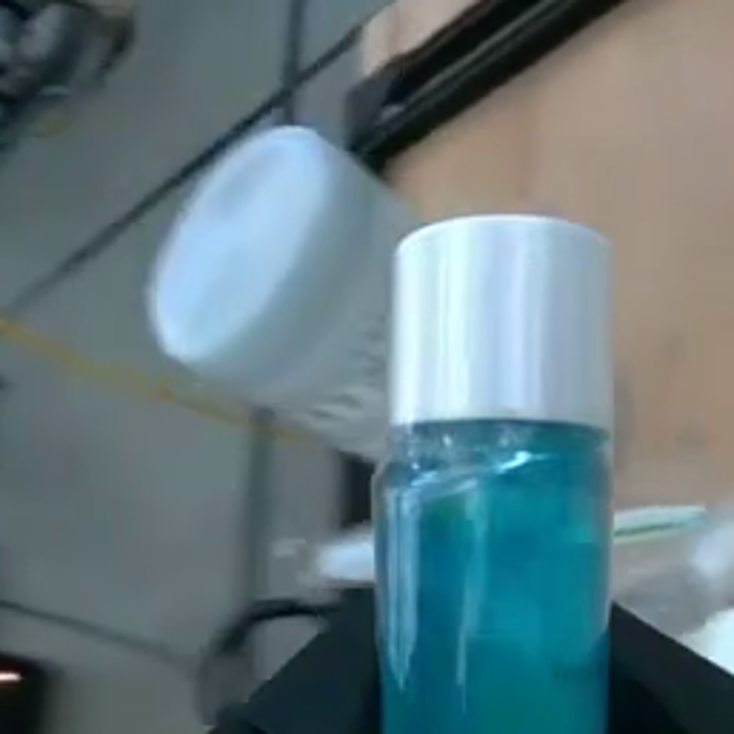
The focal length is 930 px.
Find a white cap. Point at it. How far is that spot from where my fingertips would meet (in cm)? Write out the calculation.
Where the fingertips would meet: pixel (478, 633), depth ≈ 11.0 cm
White cap: pixel (504, 358), depth ≈ 8.2 cm
Ahead = object depth - fingertip depth = 8.2 - 11.0 = -2.8 cm
Right of the fingertips ≈ 0.0 cm
Down from the fingertips ≈ -2.9 cm
Straight-line distance = √(ahead² + right² + down²) = √((-2.8)² + 0.0² + (-2.9)²) = 4.0 cm
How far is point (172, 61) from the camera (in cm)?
343.0
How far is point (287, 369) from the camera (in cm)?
34.7
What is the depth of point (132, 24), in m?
3.863
